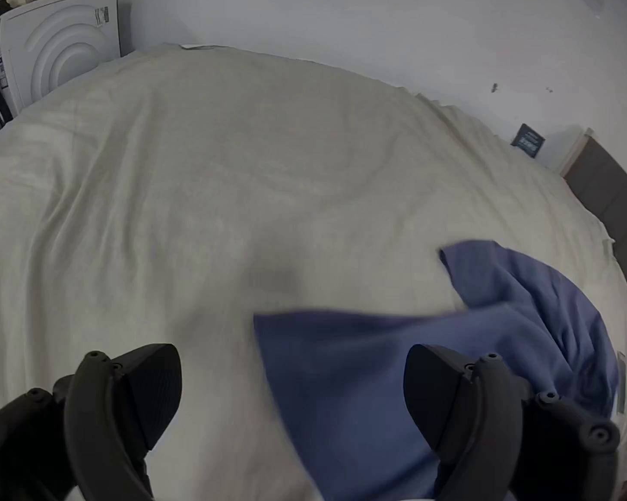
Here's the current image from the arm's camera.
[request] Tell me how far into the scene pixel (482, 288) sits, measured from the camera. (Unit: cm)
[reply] ~22 cm.
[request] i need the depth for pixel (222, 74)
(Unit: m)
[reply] ~0.43 m.
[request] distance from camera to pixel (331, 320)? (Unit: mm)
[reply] ~177 mm.
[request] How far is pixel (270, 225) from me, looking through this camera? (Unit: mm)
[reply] ~214 mm.
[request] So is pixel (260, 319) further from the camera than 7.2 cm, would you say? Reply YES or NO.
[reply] YES.
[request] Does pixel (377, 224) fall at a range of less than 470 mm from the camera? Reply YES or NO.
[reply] YES.
